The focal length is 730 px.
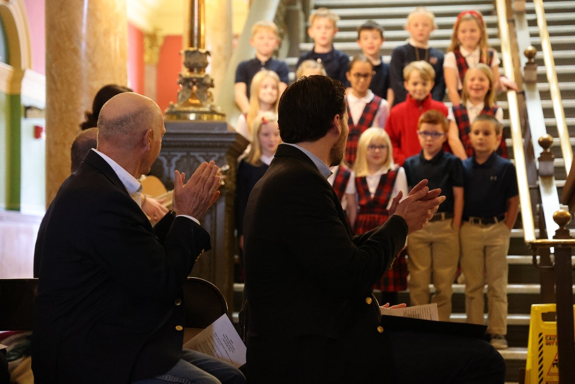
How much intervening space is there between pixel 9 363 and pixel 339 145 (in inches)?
53.0

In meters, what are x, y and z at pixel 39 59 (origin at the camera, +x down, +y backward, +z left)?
(-2.41, -13.35, 4.51)

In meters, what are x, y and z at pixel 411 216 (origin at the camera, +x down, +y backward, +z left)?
(0.08, -2.42, -0.41)

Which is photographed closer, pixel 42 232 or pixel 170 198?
pixel 42 232

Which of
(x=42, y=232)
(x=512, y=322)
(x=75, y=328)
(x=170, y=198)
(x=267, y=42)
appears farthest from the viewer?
(x=267, y=42)

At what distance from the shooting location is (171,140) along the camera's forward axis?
4.80 meters

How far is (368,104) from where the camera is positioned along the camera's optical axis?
6352 mm

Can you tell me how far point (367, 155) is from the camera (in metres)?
5.30

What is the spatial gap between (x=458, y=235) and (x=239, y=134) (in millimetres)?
1746

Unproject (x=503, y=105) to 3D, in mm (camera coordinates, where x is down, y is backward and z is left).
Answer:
(-886, -7504, -2205)

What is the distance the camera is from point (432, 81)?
6.25 meters

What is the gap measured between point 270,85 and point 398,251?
3.93 meters

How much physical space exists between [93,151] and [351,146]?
152 inches

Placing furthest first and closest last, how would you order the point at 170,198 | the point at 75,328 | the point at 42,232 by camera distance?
the point at 170,198
the point at 42,232
the point at 75,328

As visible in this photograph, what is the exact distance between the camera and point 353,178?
5363 mm

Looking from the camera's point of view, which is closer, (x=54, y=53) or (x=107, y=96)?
(x=107, y=96)

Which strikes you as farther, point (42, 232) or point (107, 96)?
point (107, 96)

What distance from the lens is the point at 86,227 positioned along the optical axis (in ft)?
7.23

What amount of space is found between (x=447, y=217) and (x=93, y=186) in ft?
11.3

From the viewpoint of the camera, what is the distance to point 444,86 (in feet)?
23.3

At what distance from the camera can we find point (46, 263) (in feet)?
7.41

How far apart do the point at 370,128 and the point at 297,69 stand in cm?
137

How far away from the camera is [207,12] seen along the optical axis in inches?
376
